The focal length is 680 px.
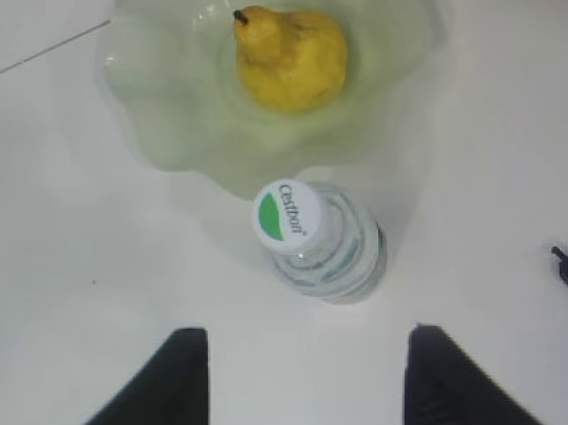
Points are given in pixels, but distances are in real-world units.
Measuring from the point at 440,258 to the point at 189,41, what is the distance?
0.238 meters

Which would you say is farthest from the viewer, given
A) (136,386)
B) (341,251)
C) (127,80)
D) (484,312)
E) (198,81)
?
(198,81)

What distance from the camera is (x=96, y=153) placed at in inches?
20.18

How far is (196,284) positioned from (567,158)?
10.13 inches

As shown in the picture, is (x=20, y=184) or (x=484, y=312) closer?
(x=484, y=312)

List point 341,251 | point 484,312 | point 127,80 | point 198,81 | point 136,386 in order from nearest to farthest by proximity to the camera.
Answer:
point 136,386 → point 341,251 → point 484,312 → point 127,80 → point 198,81

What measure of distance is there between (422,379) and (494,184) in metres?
0.358

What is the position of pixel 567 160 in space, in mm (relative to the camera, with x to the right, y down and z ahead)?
(179, -33, 433)

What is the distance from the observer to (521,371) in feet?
1.363

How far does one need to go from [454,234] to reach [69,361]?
278mm

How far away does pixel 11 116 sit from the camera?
53.6 cm

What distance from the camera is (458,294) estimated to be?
17.02 inches

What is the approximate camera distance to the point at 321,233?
284 millimetres

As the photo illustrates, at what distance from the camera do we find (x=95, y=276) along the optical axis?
1.619ft

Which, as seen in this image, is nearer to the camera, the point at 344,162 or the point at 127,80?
the point at 344,162

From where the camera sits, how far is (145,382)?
97 mm

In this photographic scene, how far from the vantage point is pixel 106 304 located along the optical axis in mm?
487

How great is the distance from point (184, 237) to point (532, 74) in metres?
0.259

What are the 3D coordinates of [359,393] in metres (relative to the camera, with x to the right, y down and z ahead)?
(0.047, 0.114, 0.435)

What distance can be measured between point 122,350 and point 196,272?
0.242 ft

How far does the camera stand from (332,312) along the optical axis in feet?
1.472

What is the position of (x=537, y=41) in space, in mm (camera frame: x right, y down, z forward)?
(168, -114, 452)
